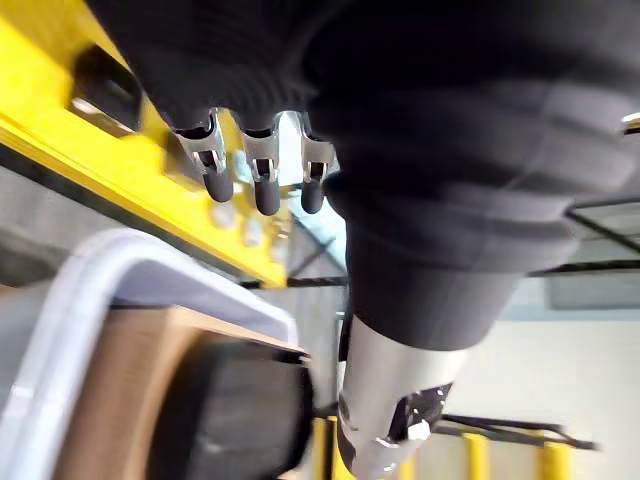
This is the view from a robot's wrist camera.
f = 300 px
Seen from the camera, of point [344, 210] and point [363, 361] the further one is point [363, 361].
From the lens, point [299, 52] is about 62 millimetres away.
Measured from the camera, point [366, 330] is 103 millimetres away.
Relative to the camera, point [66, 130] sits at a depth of 564 millimetres.
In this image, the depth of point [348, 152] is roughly 68 millimetres.
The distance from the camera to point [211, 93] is 86 millimetres.
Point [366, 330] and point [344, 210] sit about 47 millimetres from each other.
